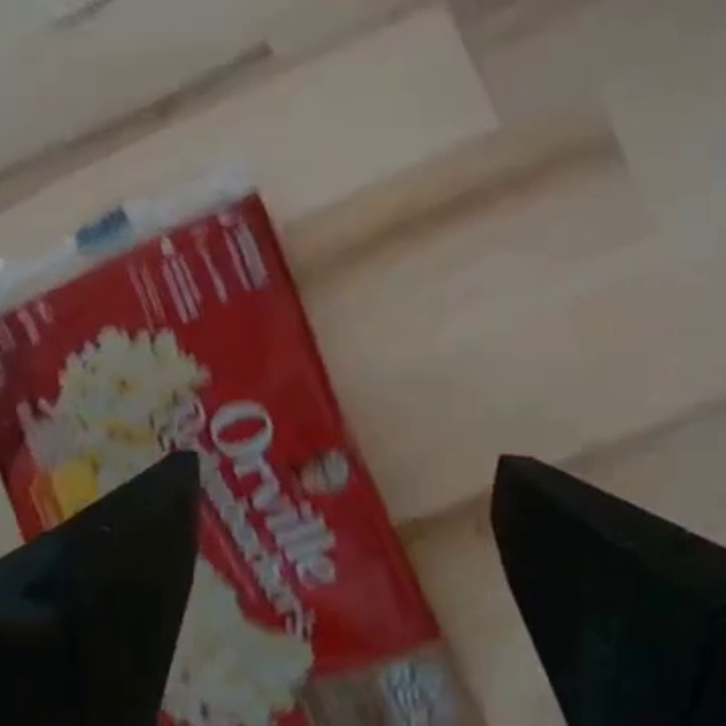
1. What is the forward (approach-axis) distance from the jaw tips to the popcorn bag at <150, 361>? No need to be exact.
Something like 8 centimetres.
